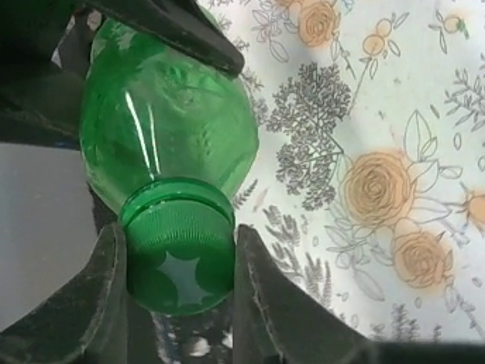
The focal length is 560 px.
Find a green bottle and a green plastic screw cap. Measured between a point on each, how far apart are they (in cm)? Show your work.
Green bottle: pixel (169, 133), depth: about 16.5 cm
Green plastic screw cap: pixel (175, 220), depth: about 13.7 cm
Difference in the image plane: about 2.3 cm
Depth difference = 16.5 - 13.7 = 2.8 cm
Straight-line distance = sqrt(difference in the image plane^2 + depth difference^2) = sqrt(2.3^2 + 2.8^2) = 3.6 cm
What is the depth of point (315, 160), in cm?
31.7
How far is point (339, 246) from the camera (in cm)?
29.9
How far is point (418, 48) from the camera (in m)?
0.28
